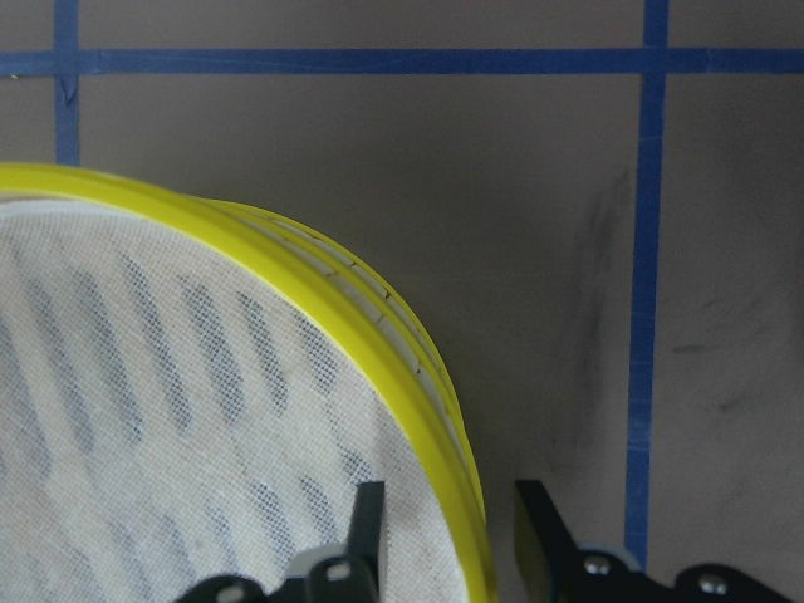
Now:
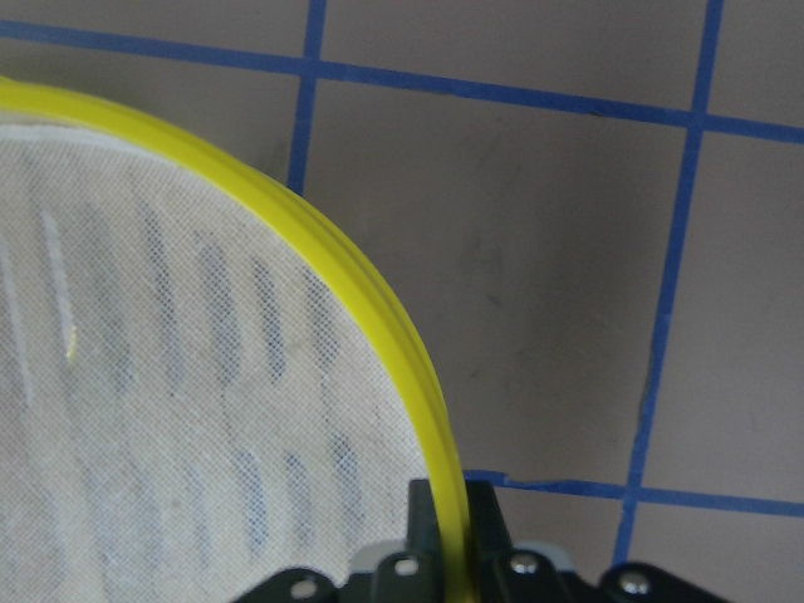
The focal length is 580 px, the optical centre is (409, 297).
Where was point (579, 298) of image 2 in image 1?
out of view
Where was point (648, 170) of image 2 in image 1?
out of view
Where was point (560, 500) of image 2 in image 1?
out of view
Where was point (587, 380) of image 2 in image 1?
out of view
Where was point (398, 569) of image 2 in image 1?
on the gripper
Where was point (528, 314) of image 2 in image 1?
out of view
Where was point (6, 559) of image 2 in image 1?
out of view
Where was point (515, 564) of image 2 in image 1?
on the gripper
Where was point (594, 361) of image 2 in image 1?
out of view
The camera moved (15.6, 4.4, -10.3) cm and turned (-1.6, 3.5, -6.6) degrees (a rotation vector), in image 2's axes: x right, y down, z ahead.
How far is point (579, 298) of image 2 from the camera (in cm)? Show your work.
Same point in image 1: out of view, so can't triangulate
Depth ≈ 36.0 cm
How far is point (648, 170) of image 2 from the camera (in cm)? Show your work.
Same point in image 1: out of view, so can't triangulate
Depth ≈ 35.3 cm
